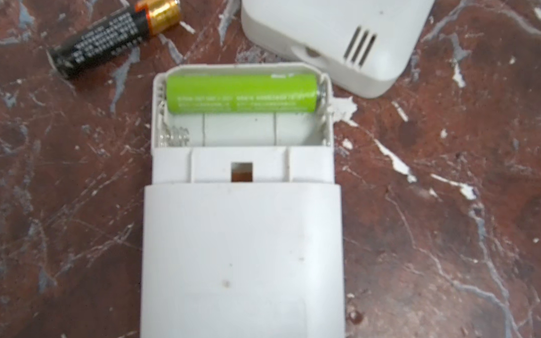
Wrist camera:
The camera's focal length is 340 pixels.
The small white remote at pixel column 240, row 269 has a depth from the camera of 0.083 m.
From the viewpoint of this photo, pixel column 29, row 82 is 0.109 m away.
Pixel column 114, row 329 and pixel column 359, row 8 sit about 0.114 m from each other.
As the crow flies, the small white remote at pixel column 240, row 269 to pixel column 522, row 282 is 0.089 m.
Looking through the camera, pixel column 114, row 329 is about 0.095 m away.
